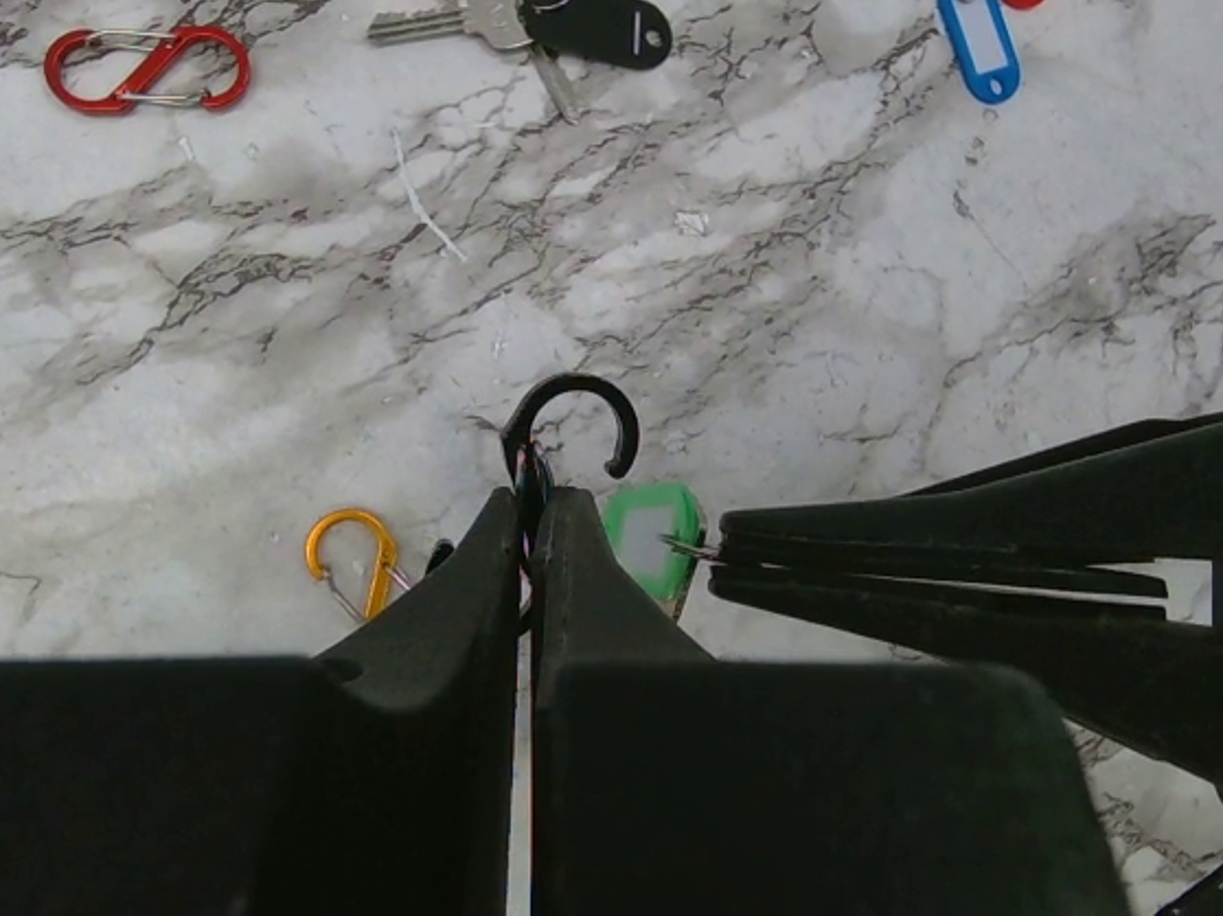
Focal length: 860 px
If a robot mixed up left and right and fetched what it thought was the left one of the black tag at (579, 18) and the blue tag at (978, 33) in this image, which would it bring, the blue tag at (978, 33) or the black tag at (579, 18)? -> the blue tag
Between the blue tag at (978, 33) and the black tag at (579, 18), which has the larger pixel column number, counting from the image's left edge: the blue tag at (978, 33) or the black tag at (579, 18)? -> the blue tag
